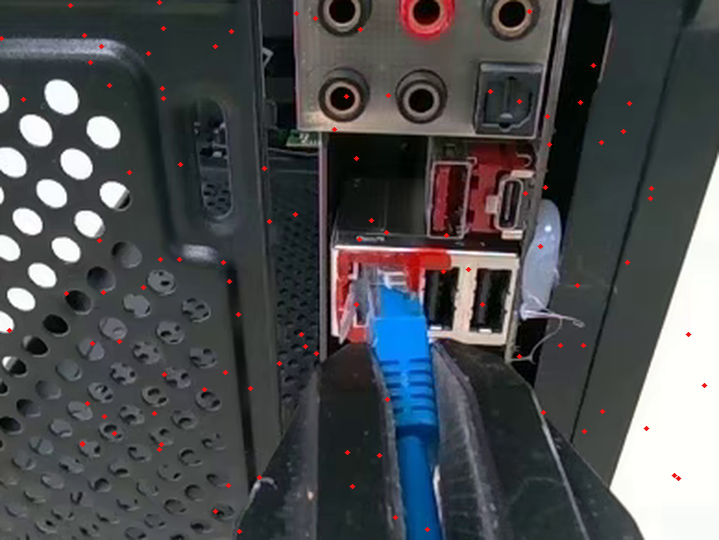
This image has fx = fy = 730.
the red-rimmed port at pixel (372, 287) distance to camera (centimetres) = 12.7
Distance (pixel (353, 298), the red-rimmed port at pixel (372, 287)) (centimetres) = 0.5
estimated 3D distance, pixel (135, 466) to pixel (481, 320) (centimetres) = 7.7
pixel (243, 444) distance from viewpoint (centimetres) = 14.4
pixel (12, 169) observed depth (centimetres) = 10.9
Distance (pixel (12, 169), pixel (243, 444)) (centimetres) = 6.8
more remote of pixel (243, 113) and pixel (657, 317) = pixel (657, 317)
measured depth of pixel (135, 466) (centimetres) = 14.7
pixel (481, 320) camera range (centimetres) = 13.6
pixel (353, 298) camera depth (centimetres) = 13.0
